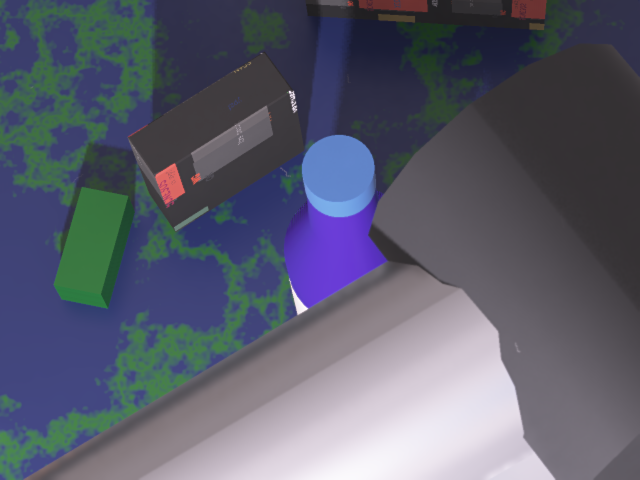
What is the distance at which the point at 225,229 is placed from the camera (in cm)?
108.0

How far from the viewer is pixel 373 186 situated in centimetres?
84.3

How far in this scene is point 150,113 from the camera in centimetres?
110.6

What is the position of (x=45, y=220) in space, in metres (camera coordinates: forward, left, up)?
(1.088, 0.147, 0.010)

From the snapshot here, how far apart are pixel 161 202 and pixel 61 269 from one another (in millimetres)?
62

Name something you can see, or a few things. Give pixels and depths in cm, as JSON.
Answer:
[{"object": "box", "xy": [219, 141], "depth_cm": 101.8}]

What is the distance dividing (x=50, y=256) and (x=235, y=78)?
0.147 metres

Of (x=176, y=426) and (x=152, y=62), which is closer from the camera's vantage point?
(x=176, y=426)

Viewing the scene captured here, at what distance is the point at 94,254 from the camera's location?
1.054m

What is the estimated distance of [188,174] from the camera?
1.028m

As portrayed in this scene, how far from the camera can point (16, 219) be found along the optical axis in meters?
1.089

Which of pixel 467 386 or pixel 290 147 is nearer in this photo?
pixel 467 386

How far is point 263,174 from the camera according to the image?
1086 mm

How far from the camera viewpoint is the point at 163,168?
100.9 cm

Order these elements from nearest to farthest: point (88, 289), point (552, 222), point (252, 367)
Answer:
point (552, 222) → point (252, 367) → point (88, 289)

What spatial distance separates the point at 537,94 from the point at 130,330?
20.36 inches

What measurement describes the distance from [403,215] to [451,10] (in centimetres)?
51.9

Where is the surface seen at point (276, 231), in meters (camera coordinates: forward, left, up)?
(1.077, 0.023, 0.005)
